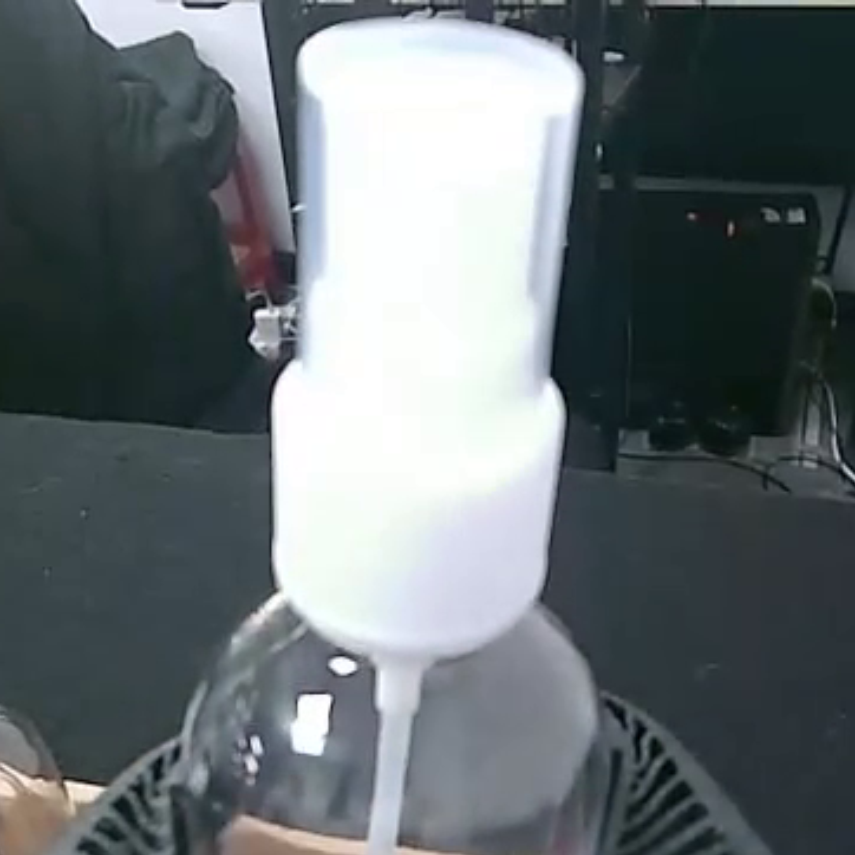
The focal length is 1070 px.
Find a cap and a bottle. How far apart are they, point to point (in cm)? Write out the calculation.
Cap: at (419, 407), depth ≈ 8.1 cm
Bottle: at (397, 773), depth ≈ 9.9 cm
Difference across the image ≈ 3.2 cm
Depth difference = 9.9 − 8.1 = 1.8 cm
Distance = √(difference across the image² + depth difference²) = √(3.2² + 1.8²) = 3.7 cm
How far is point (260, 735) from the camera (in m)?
0.102
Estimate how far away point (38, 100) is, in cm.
76.3
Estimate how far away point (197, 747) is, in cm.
10.7
